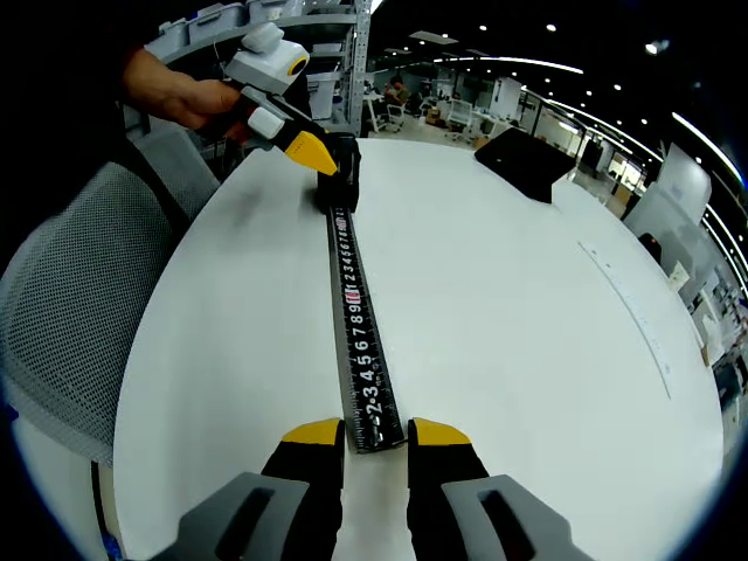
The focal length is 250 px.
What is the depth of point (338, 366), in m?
0.147
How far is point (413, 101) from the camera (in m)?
3.931
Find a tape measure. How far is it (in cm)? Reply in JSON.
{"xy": [369, 406], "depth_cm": 11.7}
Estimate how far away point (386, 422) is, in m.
0.112
